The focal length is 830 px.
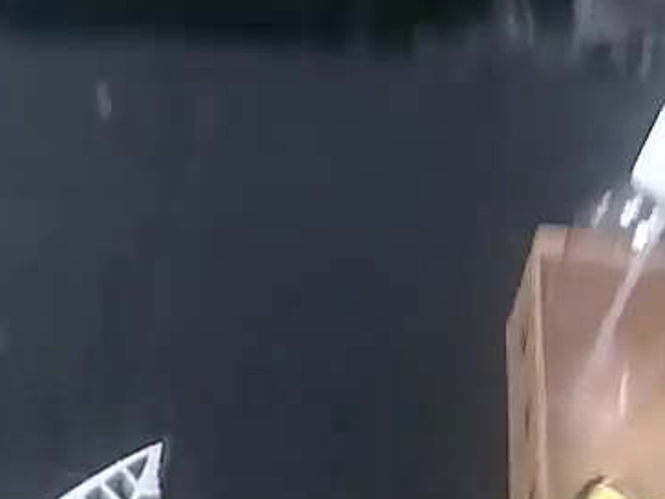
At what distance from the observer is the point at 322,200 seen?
35.5 centimetres

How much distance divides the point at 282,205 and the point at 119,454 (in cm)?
12.8

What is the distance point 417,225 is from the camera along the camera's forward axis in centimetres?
34.8

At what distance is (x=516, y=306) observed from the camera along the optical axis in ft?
1.02

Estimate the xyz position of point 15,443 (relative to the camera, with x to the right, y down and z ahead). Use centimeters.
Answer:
(-10.9, 6.7, 27.4)

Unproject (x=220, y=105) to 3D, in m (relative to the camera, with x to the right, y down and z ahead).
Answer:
(-0.053, -0.068, 0.392)

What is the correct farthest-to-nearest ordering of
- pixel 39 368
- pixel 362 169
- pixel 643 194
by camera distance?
pixel 362 169 > pixel 39 368 > pixel 643 194

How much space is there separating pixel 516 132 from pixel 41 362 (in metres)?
0.23

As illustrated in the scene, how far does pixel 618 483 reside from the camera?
27.8 centimetres

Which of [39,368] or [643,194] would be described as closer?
[643,194]

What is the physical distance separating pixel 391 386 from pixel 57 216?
158 millimetres

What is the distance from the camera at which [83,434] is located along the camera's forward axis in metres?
0.28

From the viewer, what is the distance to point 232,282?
12.75 inches

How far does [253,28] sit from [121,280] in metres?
0.46

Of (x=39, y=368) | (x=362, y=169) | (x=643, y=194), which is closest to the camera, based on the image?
(x=643, y=194)

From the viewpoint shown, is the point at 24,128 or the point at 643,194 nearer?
the point at 643,194

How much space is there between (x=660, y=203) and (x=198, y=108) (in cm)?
22.6

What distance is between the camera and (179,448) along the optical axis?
0.28m

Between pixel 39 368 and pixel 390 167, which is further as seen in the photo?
pixel 390 167

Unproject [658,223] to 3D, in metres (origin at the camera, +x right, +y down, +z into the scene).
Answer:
(0.085, -0.006, 0.230)

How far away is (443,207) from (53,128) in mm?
180

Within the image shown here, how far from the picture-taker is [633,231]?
23.4 cm

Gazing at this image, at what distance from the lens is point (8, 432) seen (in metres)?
0.28
